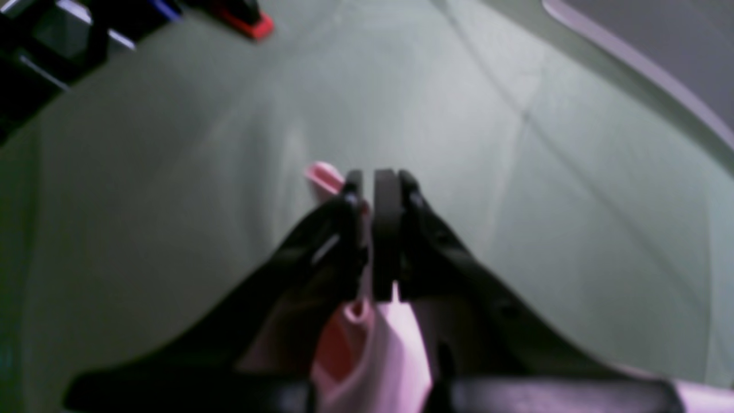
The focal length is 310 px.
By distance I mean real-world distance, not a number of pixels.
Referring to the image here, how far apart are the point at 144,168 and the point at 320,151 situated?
0.408 ft

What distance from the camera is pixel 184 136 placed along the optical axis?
23.5 centimetres

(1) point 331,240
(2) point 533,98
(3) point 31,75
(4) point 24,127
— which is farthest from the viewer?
(3) point 31,75

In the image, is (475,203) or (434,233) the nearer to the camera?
(434,233)

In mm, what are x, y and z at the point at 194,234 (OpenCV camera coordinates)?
(-117, 16, 203)

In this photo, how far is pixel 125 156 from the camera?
21.7cm

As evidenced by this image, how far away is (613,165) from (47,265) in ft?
1.601

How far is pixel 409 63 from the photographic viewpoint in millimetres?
338

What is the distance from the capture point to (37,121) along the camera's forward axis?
8.46 inches

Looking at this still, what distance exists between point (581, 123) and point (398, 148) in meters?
0.243

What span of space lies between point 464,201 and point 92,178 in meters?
0.272

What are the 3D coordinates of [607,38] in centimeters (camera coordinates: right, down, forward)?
(36.2, -26.6, 47.5)

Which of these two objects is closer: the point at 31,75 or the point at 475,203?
the point at 475,203

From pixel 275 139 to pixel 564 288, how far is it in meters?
0.263

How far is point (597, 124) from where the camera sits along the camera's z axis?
0.369 metres

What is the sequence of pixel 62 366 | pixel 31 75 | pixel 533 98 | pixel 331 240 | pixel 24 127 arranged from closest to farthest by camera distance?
pixel 331 240
pixel 62 366
pixel 24 127
pixel 533 98
pixel 31 75

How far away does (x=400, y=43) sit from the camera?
35.1 cm

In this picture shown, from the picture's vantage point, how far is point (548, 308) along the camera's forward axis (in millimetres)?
238

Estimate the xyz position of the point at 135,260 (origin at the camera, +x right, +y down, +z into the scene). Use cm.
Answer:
(-14.5, 3.1, 18.8)

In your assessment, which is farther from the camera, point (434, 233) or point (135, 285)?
point (135, 285)

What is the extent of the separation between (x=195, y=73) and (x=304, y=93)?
0.093 metres

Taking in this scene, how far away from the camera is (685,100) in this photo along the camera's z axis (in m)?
0.457

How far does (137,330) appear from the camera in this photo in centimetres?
17.2
